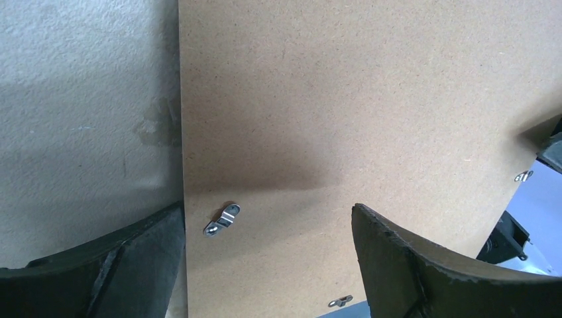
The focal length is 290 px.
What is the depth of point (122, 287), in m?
0.085
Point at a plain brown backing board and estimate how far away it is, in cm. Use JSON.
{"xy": [368, 102], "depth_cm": 14.5}
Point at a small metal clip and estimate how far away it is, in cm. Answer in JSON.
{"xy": [230, 211], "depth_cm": 14.6}
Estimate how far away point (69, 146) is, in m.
0.100
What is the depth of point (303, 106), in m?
0.131
